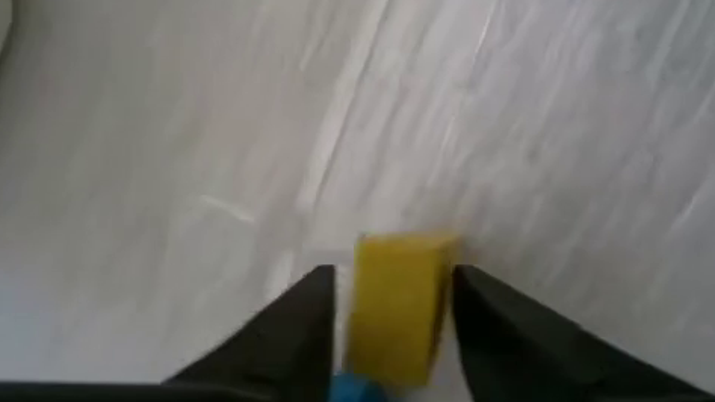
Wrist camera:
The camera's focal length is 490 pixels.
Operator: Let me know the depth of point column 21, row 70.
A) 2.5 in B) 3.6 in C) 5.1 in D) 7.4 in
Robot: D
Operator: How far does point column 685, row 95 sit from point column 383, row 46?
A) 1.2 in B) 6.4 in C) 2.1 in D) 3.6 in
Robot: D
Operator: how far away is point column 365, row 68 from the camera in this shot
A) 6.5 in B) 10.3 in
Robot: A
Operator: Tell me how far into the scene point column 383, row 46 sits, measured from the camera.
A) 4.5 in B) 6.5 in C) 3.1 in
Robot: B
